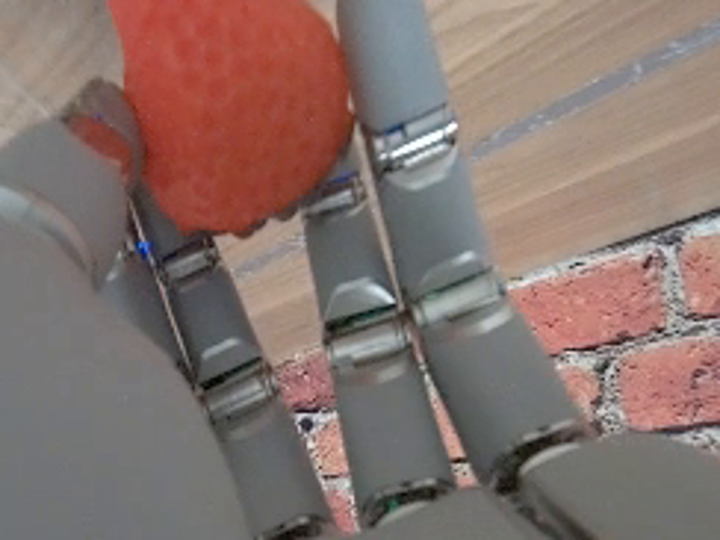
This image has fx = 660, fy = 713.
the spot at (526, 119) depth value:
0.325 m
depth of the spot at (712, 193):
0.495 m
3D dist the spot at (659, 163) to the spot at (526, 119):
0.129 m
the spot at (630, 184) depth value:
0.440 m
